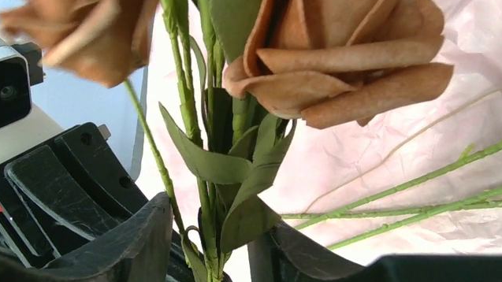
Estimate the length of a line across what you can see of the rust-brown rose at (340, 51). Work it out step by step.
Physical size ≈ 4.3 cm
Opposite edges: (244, 51), (438, 51)
Size in pixels = 438 − 244 = 194 px
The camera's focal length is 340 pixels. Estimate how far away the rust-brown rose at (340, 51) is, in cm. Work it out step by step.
Distance from the camera = focal length × physical size / size in pixels = 340 × 4.3 / 194 = 7.5 cm
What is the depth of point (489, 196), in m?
0.239
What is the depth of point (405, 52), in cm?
7.2
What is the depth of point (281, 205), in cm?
40.0
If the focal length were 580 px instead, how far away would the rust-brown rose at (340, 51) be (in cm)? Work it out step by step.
Distance from the camera = focal length × physical size / size in pixels = 580 × 4.3 / 194 = 12.9 cm
